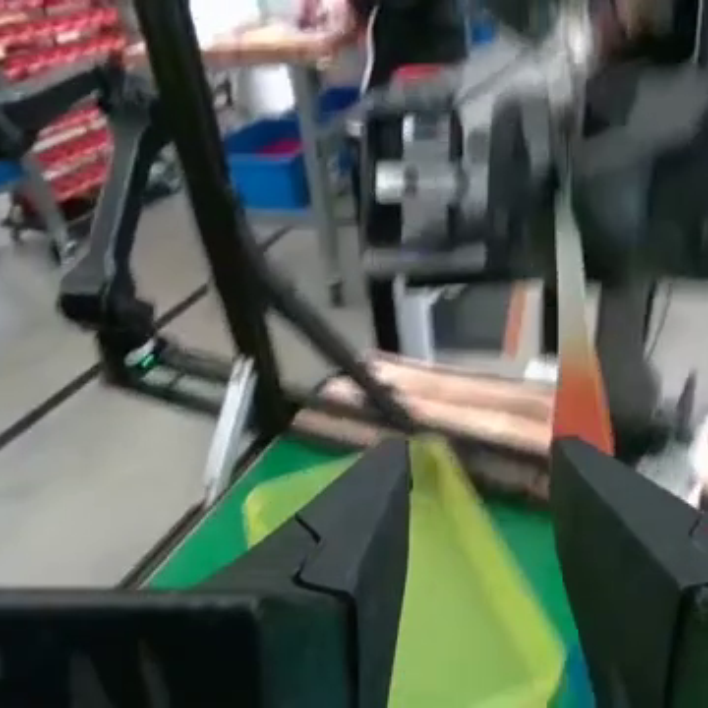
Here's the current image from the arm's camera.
The orange-handled spoon located at (581, 364) lies ahead of the gripper tips, along the gripper axis, by 78 mm.
In the left-right direction, the orange-handled spoon located at (581, 364) is displaced from the claw by 39 mm to the right.
